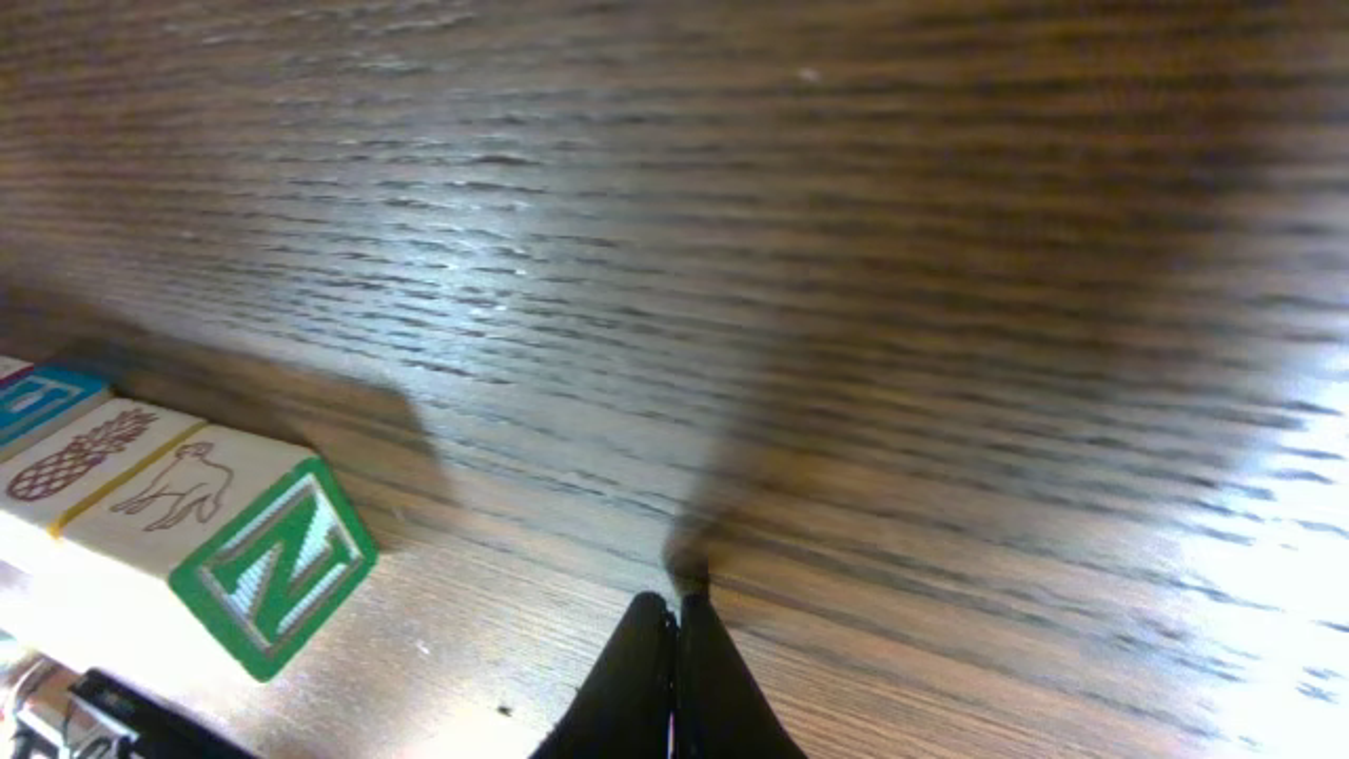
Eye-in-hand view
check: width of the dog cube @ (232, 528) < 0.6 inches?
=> no
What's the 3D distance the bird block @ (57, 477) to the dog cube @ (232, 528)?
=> 1.6 inches or so.
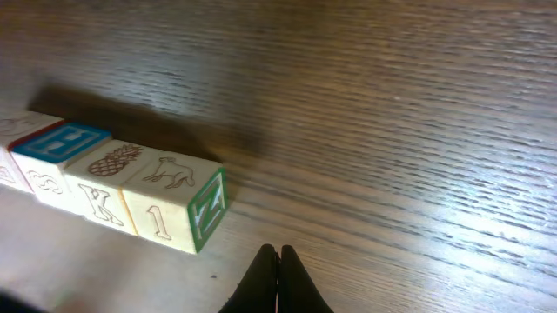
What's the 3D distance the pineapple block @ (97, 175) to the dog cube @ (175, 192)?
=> 1.4 inches or so.
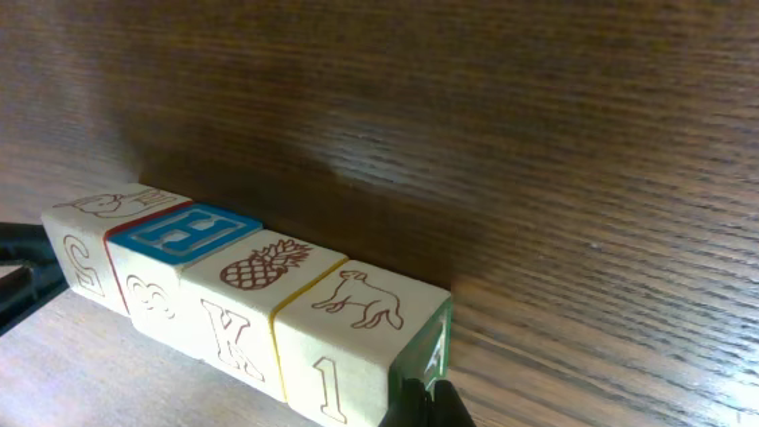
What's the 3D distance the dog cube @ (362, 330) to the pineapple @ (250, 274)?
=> 1.4 inches or so.
